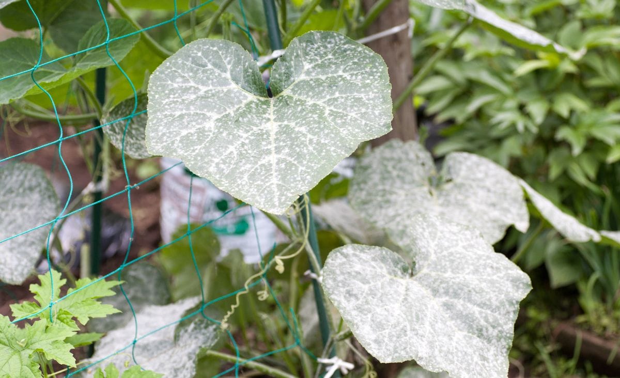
1. Before I do anything, I need to know how wide the plant stem near (251, 365) is.
Approximately 0.8 centimetres.
